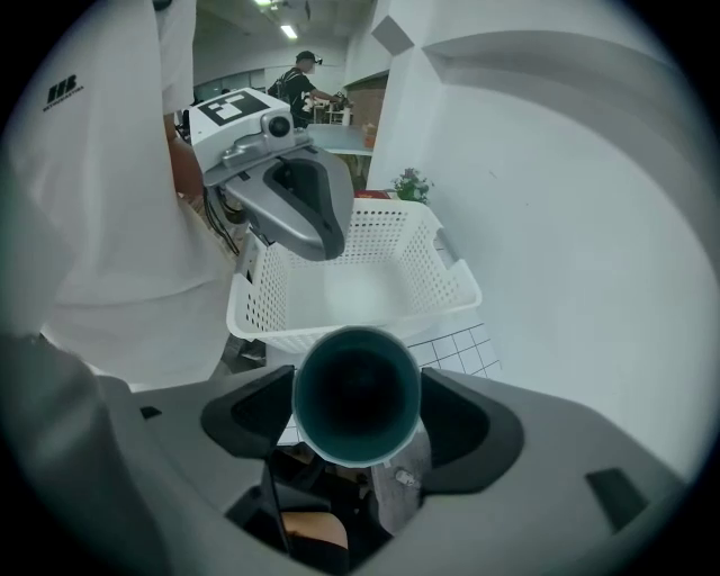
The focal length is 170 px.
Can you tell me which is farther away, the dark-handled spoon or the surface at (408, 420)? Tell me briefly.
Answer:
I can't tell, because I don't see any dark-handled spoon.
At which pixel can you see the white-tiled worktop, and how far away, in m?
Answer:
(457, 351), 0.427 meters
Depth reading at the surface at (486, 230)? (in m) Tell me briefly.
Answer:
0.561 meters, roughly.
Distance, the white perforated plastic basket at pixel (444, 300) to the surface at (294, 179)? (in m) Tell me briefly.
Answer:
roughly 0.337 meters
